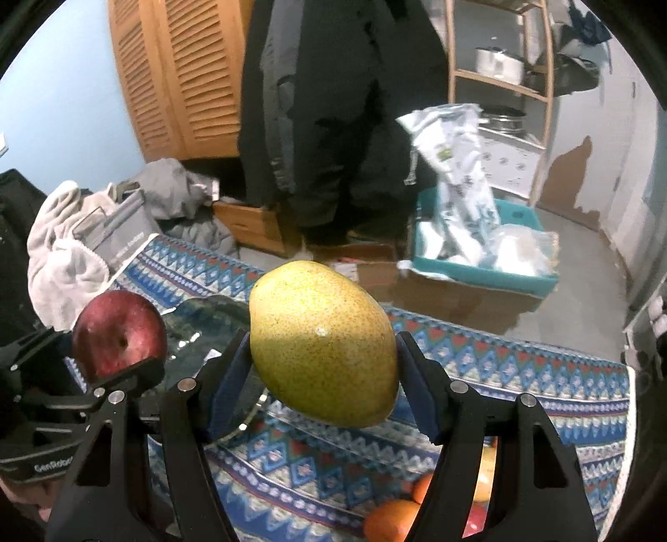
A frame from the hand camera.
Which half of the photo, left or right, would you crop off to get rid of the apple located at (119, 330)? Left.
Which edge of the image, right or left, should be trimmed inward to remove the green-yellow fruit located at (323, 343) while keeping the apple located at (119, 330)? Right.
